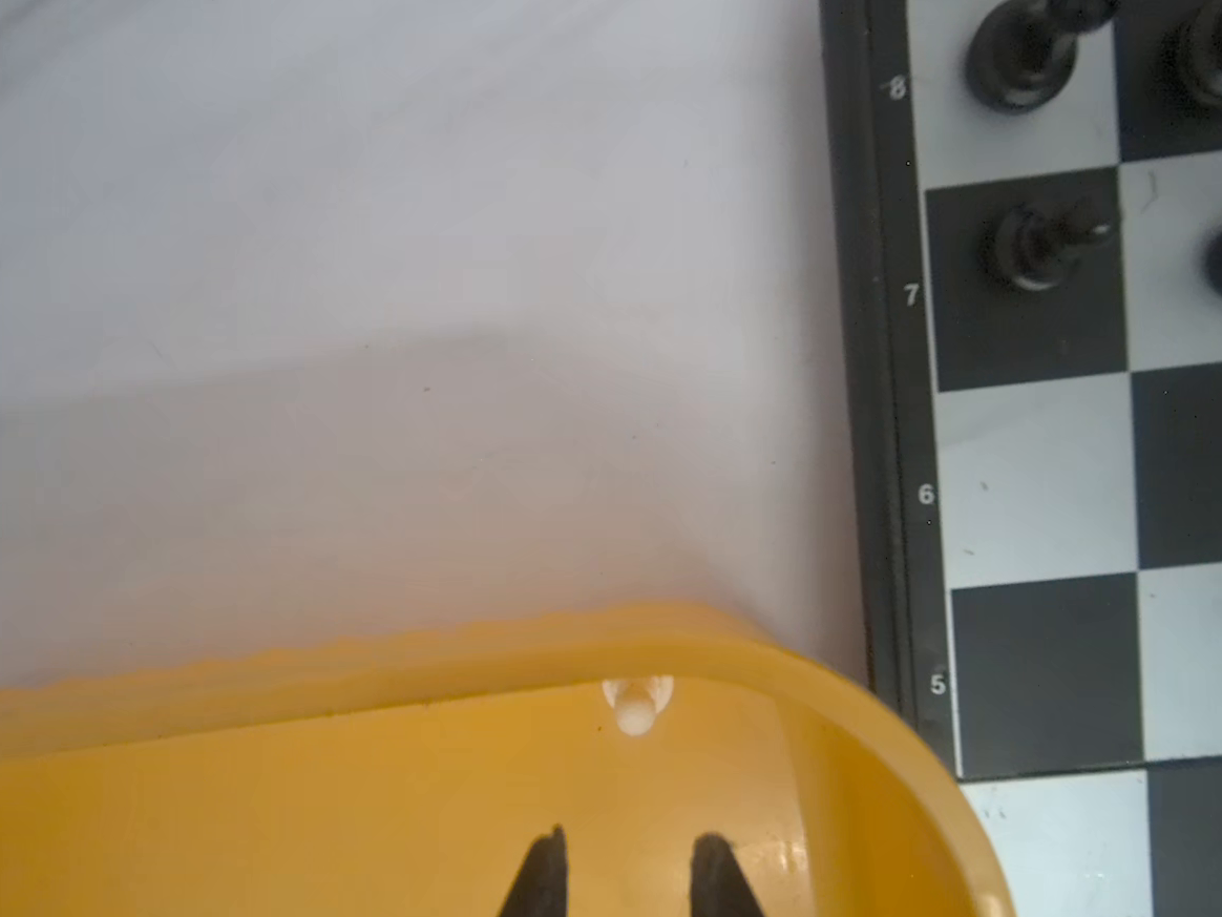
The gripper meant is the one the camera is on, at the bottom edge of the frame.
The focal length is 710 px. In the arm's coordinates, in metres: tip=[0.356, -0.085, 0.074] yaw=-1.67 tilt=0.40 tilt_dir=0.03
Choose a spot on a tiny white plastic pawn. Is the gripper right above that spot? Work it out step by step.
Tiny white plastic pawn: pixel (632, 713)
Spot straight below the gripper: (638, 704)
Gap right in the image ≈ -0.001 m
Gap up in the image ≈ -0.003 m
Image right, in the arm's axes = (cos(yaw), sin(yaw)) = (cos(-1.67), sin(-1.67)) = (-0.099, -0.995)
Image up, in the arm's axes = (-sin(yaw), cos(yaw)) = (0.995, -0.099)
Move = gap right × image right + gap up × image up = -0.001 × (-0.099, -0.995) + (-0.003) × (0.995, -0.099) = (-0.003, 0.001) m
New position = tip + move = (0.356, -0.085) + (-0.003, 0.001) = (0.353, -0.084) m
Distance to move = √((-0.003)² + 0.001²) = 0.003 m
Lined up (within 0.02 m)? 0.003 < 0.02, so yes
